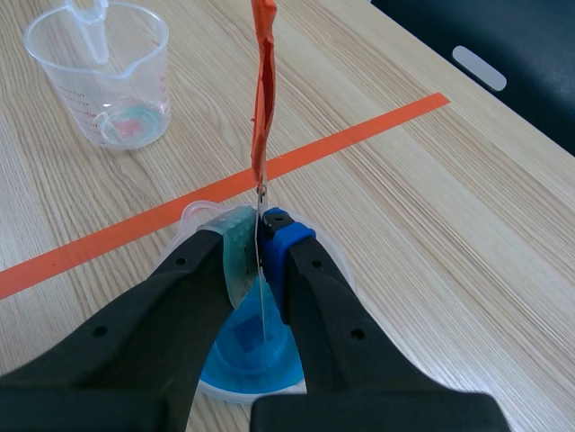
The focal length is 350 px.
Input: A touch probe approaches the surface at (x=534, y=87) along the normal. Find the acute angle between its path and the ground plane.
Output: 6°
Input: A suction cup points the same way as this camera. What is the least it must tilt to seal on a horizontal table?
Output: 33°
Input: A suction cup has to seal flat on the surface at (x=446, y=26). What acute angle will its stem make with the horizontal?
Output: 0°
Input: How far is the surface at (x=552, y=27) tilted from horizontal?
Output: 63°
